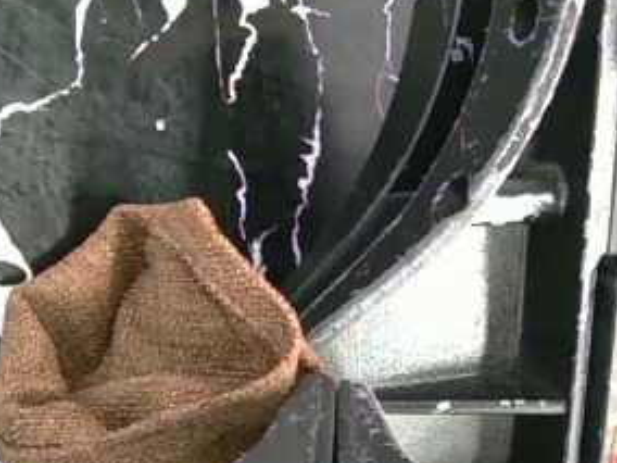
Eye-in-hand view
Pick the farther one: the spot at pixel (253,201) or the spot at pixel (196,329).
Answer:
Looks like the spot at pixel (253,201).
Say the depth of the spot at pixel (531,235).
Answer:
Approximately 15.6 cm.
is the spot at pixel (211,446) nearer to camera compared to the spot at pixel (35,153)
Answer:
Yes
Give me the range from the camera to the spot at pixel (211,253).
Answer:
About 15.0 cm.
